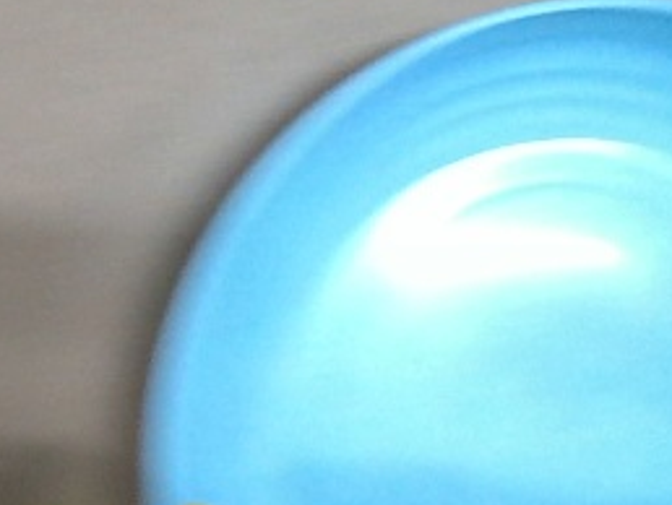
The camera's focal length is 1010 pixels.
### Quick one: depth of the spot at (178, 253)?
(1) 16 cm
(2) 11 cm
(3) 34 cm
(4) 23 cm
(4)

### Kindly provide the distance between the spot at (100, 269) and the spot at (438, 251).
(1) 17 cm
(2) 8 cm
(2)

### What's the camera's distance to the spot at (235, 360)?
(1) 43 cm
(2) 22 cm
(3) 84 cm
(2)

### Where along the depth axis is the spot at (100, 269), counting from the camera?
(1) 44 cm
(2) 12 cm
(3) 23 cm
(3)

